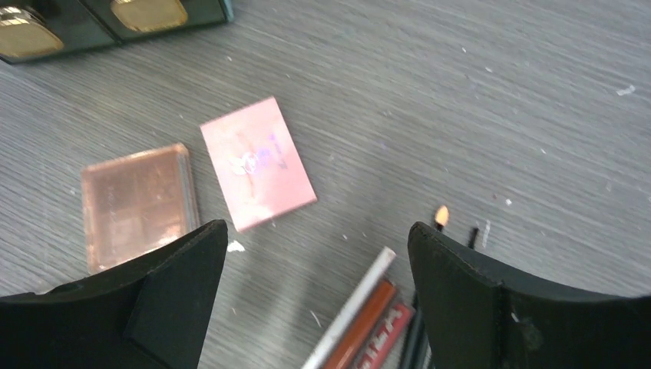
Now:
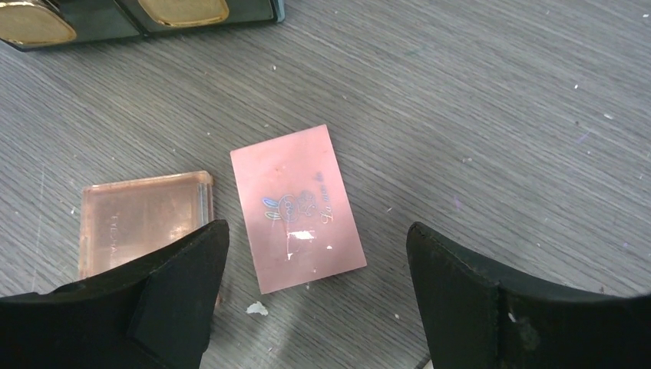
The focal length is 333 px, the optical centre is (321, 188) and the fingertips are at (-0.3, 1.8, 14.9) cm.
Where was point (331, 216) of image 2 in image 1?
[285, 166]
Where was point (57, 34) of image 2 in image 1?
[47, 46]
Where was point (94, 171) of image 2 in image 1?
[87, 157]
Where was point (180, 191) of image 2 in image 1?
[163, 162]
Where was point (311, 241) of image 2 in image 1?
[271, 185]
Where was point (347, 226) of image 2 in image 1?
[298, 172]
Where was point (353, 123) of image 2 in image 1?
[297, 95]
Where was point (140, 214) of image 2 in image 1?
[132, 184]
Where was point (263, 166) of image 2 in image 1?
[227, 133]
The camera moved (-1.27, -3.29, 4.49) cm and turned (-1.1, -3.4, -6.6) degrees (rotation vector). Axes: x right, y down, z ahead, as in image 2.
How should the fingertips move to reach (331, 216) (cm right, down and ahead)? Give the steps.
Same point in image 1: (285, 166)
Lens distortion: small
With the camera's turn undone = (285, 166) rotated by (1.1, 3.4, 6.6) degrees = (308, 157)
Disparity in y = 157 - 216 = -59 px
Pixels from centre = 157 - 188 = -31 px
Depth = (focal length * move down - pixels from centre * move ahead) / disparity = (333 * (-3.29) - (-31) * 4.49) / (-59) = (-1095.57 - (-139.19)) / (-59) = -956.38 / (-59) = 16.2 cm
Right of the camera = (x - centre x) * depth / focal length = (331 - 321) * 16.2 / 333 = 0.5 cm
Down from the camera = (y - centre y) * depth / focal length = (216 - 188) * 16.2 / 333 = 1.4 cm
From the fingertips = (right, down, depth) - fingertips = (0.5, 1.4, 16.2) - (-0.3, 1.8, 14.9) = (0.8, -0.4, 1.3) cm
Would closing now pinch that exact spot? maybe
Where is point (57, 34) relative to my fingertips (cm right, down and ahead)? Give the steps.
Same point in image 1: (47, 46)
Lens distortion: small
With the camera's turn undone = (47, 46) rotated by (1.1, 3.4, 6.6) degrees = (94, 16)
Disparity in x = 94 - 57 = 37 px
Pixels from centre = 94 - 321 = -227 px
Depth = (focal length * move right - pixels from centre * move ahead) / disparity = (333 * (-1.27) - (-227) * 4.49) / 37 = (-422.91 - (-1019.23)) / 37 = 596.32 / 37 = 16.1 cm
Right of the camera ~ -13.0 cm
Down from the camera ~ -7.5 cm
From the fingertips = (right, down, depth) - fingertips = (-13.0, -7.5, 16.1) - (-0.3, 1.8, 14.9) = (-12.7, -9.3, 1.2) cm
Would closing now pinch that exact spot? no
